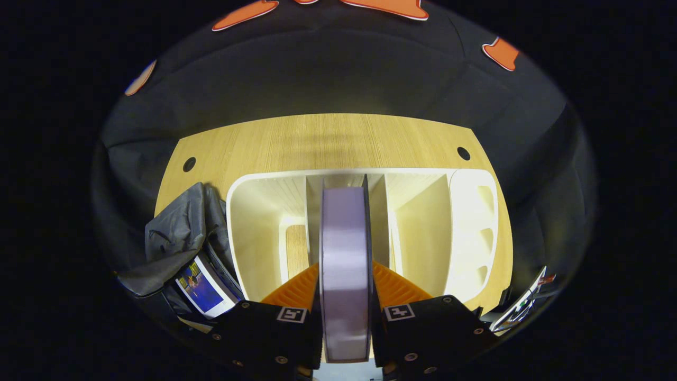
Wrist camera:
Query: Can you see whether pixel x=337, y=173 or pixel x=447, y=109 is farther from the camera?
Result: pixel x=447, y=109
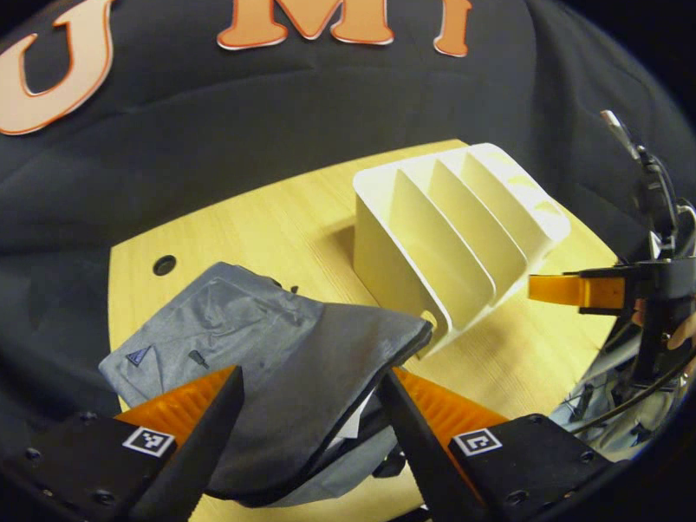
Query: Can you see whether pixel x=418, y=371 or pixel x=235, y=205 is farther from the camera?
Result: pixel x=235, y=205
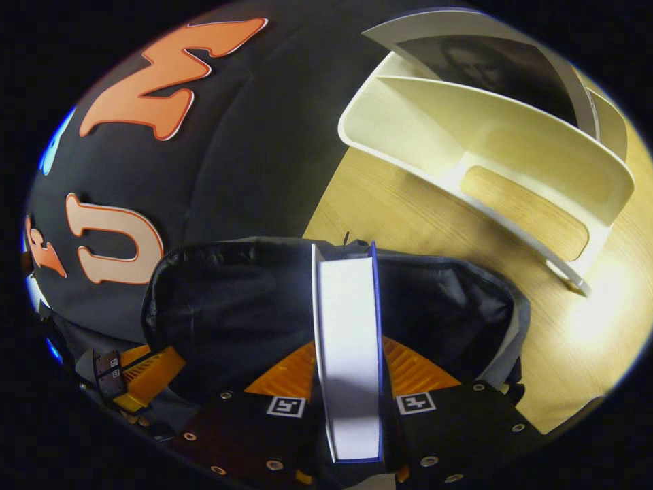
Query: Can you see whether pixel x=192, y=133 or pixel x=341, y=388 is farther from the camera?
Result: pixel x=192, y=133
